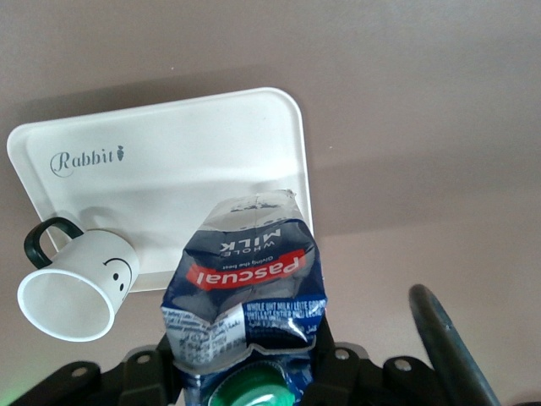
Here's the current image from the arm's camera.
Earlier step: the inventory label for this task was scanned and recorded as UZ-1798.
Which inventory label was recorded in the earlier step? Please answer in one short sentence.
The recorded inventory label was UZ-1798.
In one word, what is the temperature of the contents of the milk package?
Unknown
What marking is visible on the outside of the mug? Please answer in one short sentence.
The mug bears a simple smiling face drawn in dark lines.
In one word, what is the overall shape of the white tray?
Rectangular
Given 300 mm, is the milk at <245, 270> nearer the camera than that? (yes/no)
Yes
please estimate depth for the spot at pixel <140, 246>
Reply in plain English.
About 400 mm.
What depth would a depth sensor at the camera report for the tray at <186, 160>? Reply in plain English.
351 mm from the camera.
